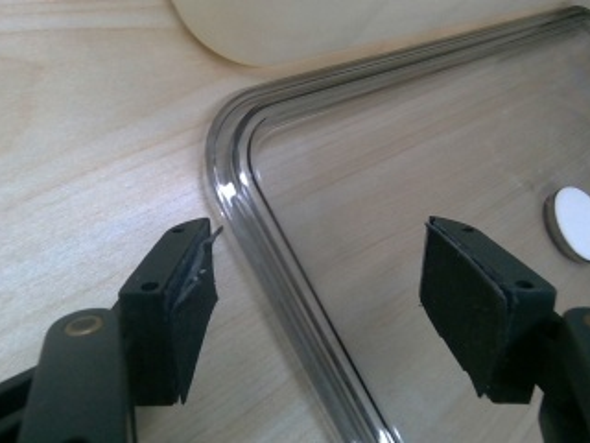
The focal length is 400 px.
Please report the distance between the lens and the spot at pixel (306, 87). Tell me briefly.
Measured from the camera, the spot at pixel (306, 87) is 14.7 centimetres away.
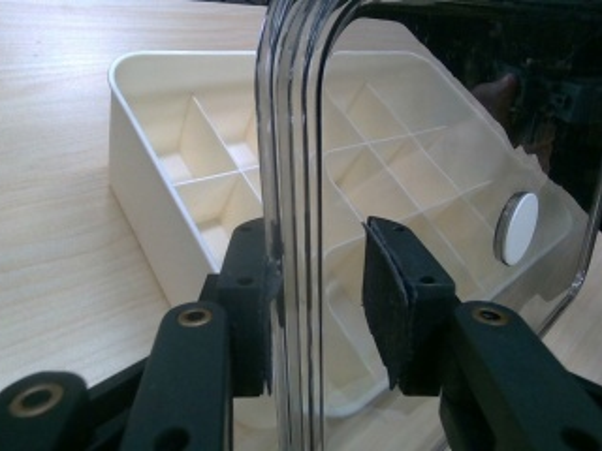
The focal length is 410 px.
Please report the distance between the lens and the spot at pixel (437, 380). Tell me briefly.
Measured from the camera, the spot at pixel (437, 380) is 7.8 centimetres away.
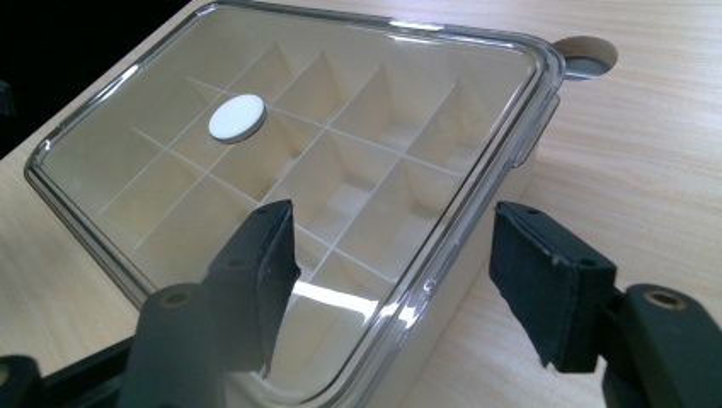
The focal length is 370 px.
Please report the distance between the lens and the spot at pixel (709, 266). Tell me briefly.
Measured from the camera, the spot at pixel (709, 266) is 17.4 centimetres away.
